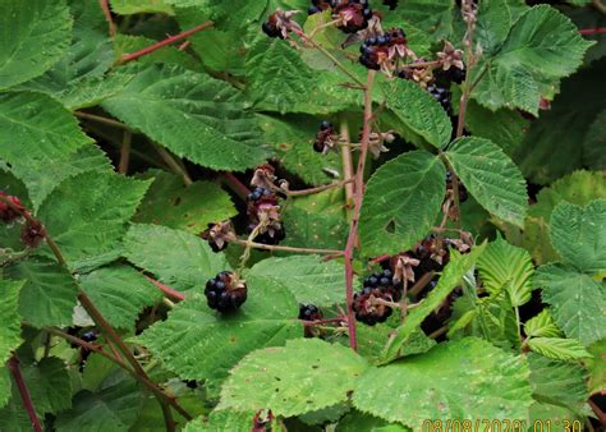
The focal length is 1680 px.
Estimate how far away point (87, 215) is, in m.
0.758
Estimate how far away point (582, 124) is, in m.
1.106
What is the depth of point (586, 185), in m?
1.002
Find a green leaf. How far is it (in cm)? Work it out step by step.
Location: (191, 116)
Opposite edges: (127, 87), (267, 154)
Apparent size = √((267 − 127)² + (154 − 87)²) = 155 px
Physical size ≈ 8.6 cm
Distance from the camera = focal length × physical size ÷ apparent size = 1680 × 8.6 ÷ 155 = 93.2 cm
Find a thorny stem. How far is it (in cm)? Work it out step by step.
Location: (358, 206)
Opposite edges: (350, 347), (371, 70)
Apparent size = √((371 − 350)² + (347 − 70)²) = 278 px
Physical size ≈ 12.4 cm
Distance from the camera = focal length × physical size ÷ apparent size = 1680 × 12.4 ÷ 278 = 74.9 cm
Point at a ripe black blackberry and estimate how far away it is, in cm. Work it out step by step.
Location: (372, 294)
Opposite edges: (363, 322), (390, 270)
Apparent size = √((390 − 363)² + (322 − 270)²) = 59 px
Physical size ≈ 2.5 cm
Distance from the camera = focal length × physical size ÷ apparent size = 1680 × 2.5 ÷ 59 = 71.2 cm
